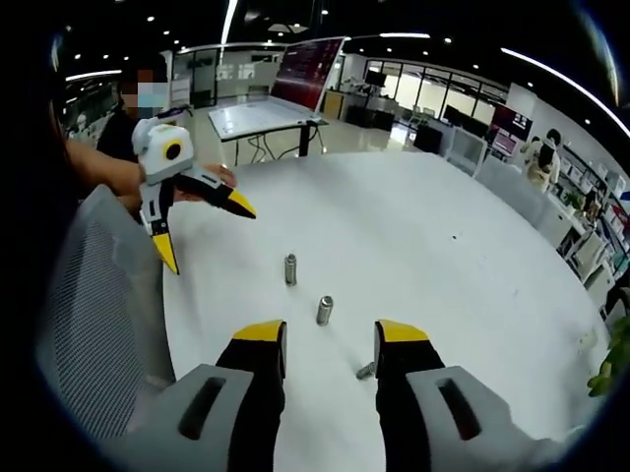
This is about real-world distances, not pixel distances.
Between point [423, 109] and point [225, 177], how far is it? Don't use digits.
six hundred ten centimetres
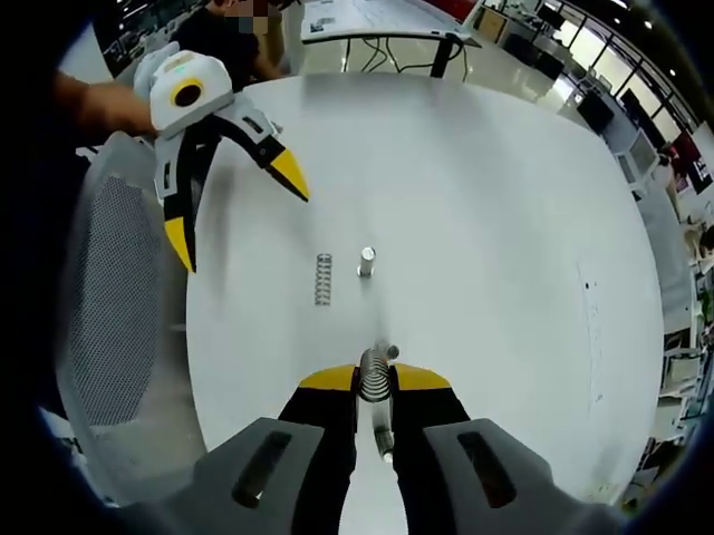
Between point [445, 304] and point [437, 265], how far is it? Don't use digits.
four centimetres
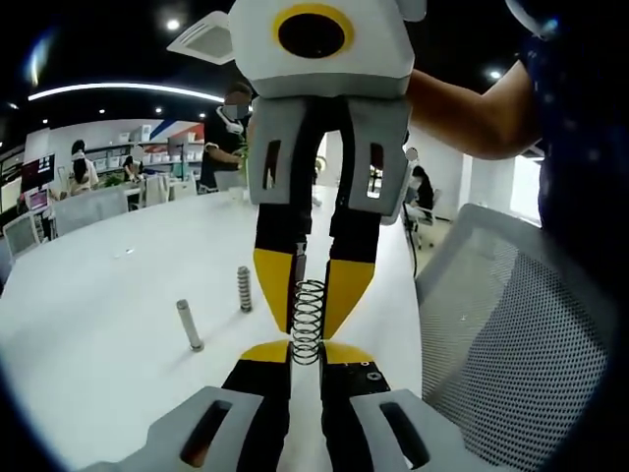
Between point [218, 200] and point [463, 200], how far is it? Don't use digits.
four hundred seventy-eight centimetres
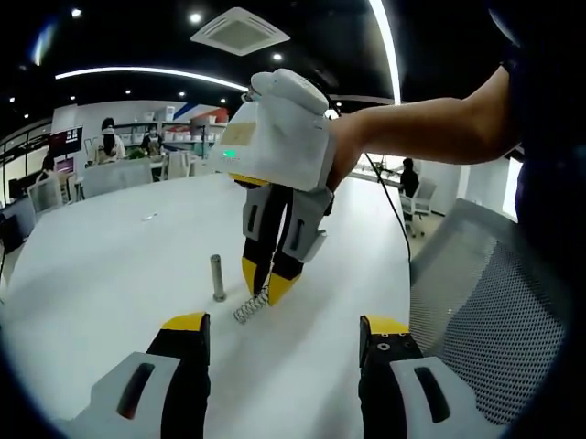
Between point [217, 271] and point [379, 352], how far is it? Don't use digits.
seventeen centimetres
